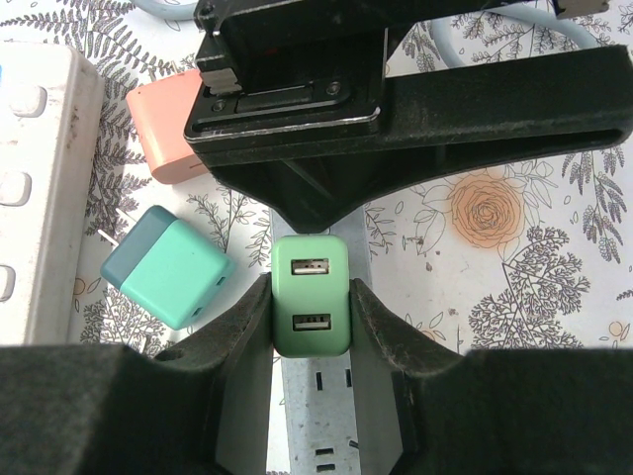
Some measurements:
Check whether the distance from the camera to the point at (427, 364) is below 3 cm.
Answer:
no
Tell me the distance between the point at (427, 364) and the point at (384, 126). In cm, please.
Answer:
Roughly 5.1 cm.
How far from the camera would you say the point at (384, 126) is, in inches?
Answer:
Looks like 3.4 in.
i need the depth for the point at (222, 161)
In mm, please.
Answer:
Somewhere near 102 mm.
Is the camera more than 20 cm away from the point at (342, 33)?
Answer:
no
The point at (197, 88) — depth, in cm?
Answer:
Estimated at 18.5 cm.
